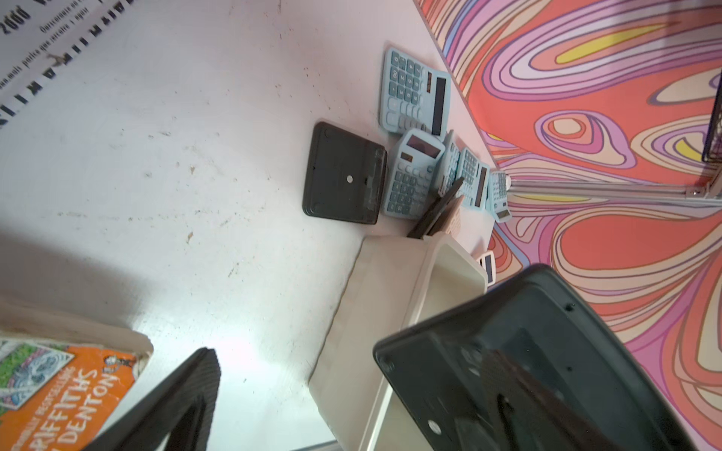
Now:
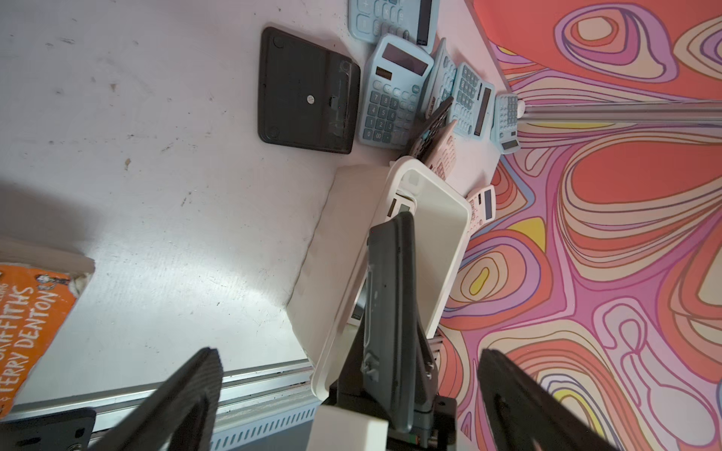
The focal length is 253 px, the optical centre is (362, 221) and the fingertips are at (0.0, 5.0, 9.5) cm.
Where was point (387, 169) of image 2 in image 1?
[421, 243]
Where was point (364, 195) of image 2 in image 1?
[398, 266]
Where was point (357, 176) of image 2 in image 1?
[386, 246]
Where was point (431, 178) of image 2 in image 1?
[459, 251]
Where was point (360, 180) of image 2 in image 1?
[391, 250]
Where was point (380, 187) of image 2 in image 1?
[417, 260]
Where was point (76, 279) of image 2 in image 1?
[140, 359]
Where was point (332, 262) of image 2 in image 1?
[367, 333]
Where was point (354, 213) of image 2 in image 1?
[387, 282]
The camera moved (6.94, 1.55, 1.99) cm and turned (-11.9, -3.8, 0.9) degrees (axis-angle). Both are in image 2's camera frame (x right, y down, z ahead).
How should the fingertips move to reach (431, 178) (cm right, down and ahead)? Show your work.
Same point in image 1: (459, 251)
Lens distortion: small
Without the rotation = (459, 251) rotated by (11.9, 3.8, -0.9) degrees = (479, 197)
Shift in x = 479 − 431 = 48 px
Pixels from centre = 479 − 362 = 117 px
Depth = (focal length × move right − pixels from centre × move ahead) ÷ shift = (253 × 6.94 − 117 × 1.99) ÷ 48 = (1755.82 − 232.83) ÷ 48 = 1522.99 ÷ 48 = 31.7 cm
Right of the camera ≈ 8.7 cm
Down from the camera ≈ -5.1 cm
From the fingertips = (right, down, depth) − fingertips = (8.7, -5.1, 31.7) − (0.0, 5.0, 9.5) = (8.7, -10.1, 22.2) cm
Would the fingertips close on that exact spot? no
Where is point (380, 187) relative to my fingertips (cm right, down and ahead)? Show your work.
Same point in image 1: (417, 260)
Lens distortion: small
Without the rotation = (417, 260) rotated by (11.9, 3.8, -0.9) degrees = (434, 206)
Shift in x = 434 − 380 = 54 px
Pixels from centre = 434 − 362 = 72 px
Depth = (focal length × move right − pixels from centre × move ahead) ÷ shift = (253 × 6.94 − 72 × 1.99) ÷ 54 = (1755.82 − 143.28) ÷ 54 = 1612.54 ÷ 54 = 29.9 cm
Right of the camera ≈ 2.2 cm
Down from the camera ≈ -3.8 cm
From the fingertips = (right, down, depth) − fingertips = (2.2, -3.8, 29.9) − (0.0, 5.0, 9.5) = (2.2, -8.8, 20.4) cm
Would the fingertips close on that exact spot? no
